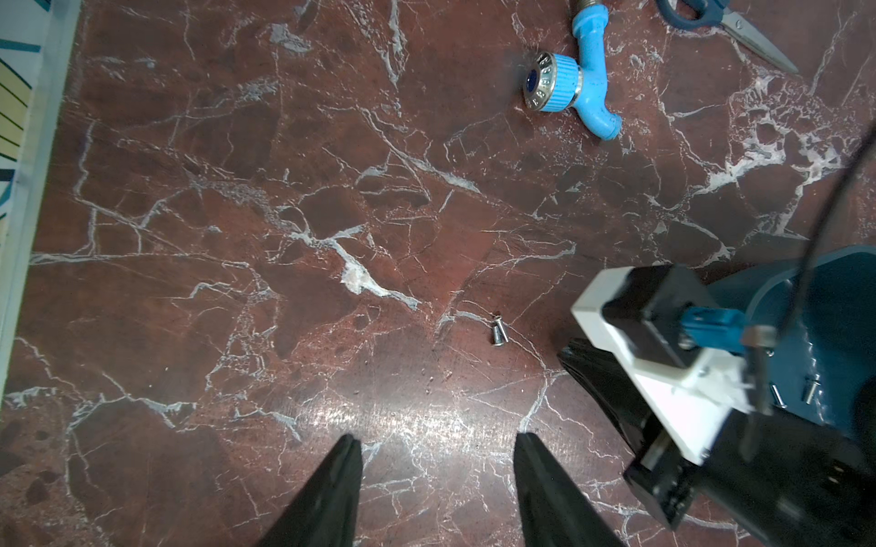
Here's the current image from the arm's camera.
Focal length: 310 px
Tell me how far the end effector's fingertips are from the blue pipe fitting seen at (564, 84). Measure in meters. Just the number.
0.251

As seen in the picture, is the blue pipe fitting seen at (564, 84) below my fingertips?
no

